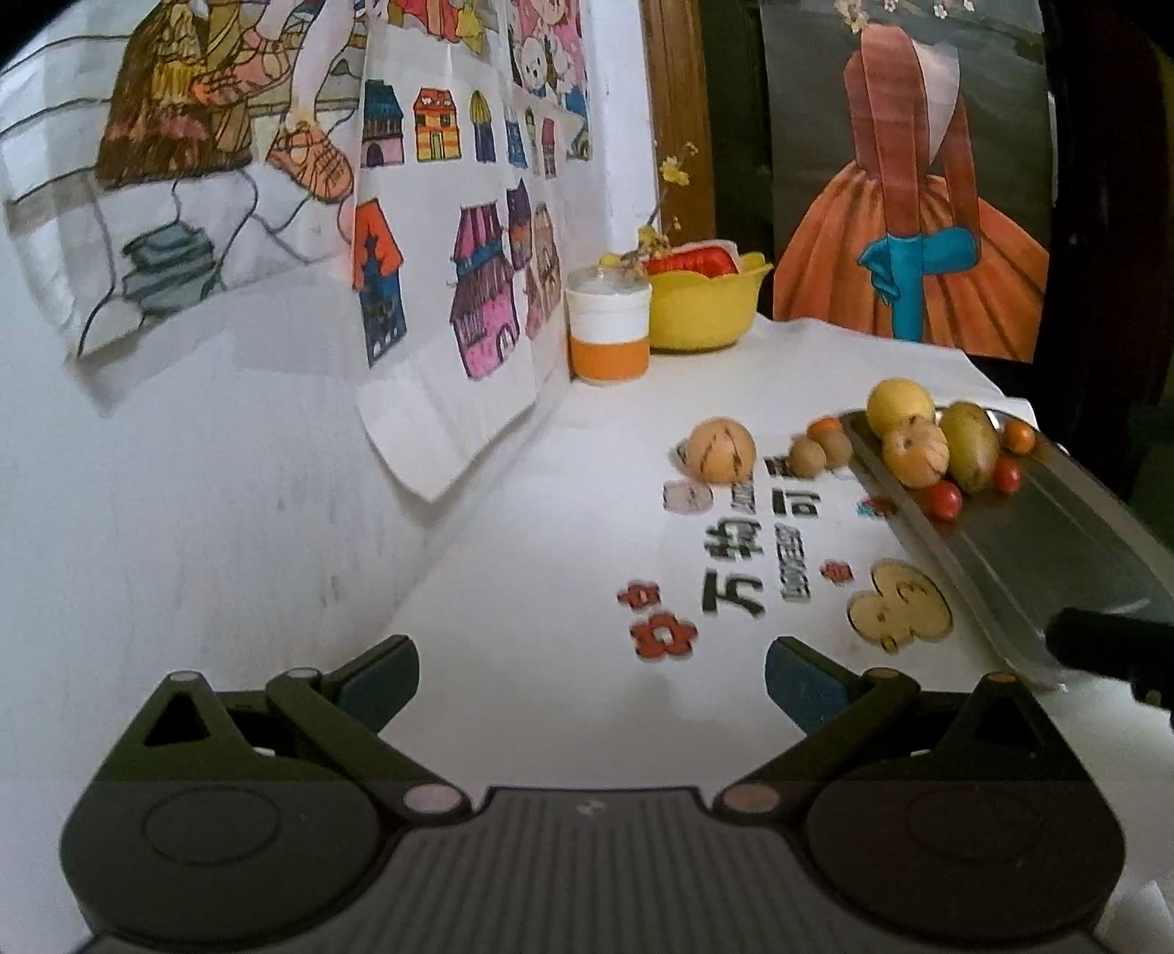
[INFO] the small orange fruit at pixel (1017, 432) depth value: 34 centimetres
[INFO] true width of the orange-and-white cup at pixel (609, 303): 8 centimetres
[INFO] larger camera distance the metal tray at pixel (1041, 551) or the orange-and-white cup at pixel (609, 303): the orange-and-white cup
[INFO] estimated 3D distance, the small orange fruit at pixel (1017, 432) to the yellow bowl at pixel (698, 312): 33 centimetres
